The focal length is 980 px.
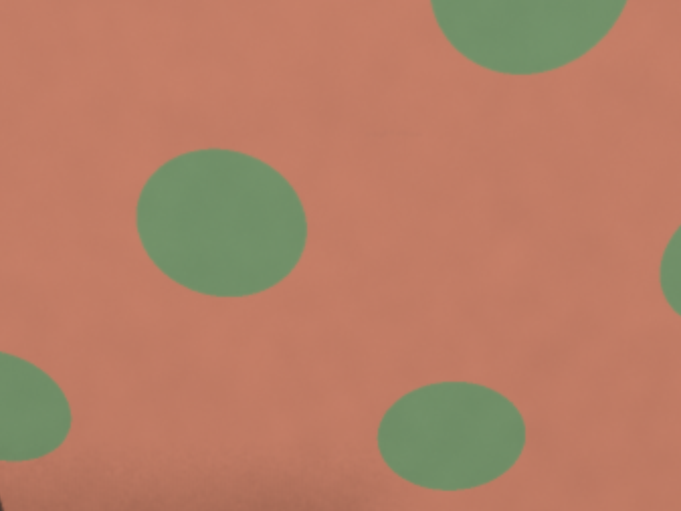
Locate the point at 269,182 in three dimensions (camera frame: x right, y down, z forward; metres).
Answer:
(-0.010, -0.010, 0.134)

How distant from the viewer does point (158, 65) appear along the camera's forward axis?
0.126 metres

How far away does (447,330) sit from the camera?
0.147 m

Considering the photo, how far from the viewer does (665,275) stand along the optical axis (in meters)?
0.140

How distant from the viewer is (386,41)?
0.123 metres

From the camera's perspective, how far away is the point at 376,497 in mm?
166

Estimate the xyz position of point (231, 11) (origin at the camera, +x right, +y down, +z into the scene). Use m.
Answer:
(-0.013, -0.030, 0.122)

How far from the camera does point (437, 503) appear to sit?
0.167 m

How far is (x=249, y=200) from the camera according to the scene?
0.136 metres

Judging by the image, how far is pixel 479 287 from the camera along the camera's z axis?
0.467 feet

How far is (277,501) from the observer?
0.168m
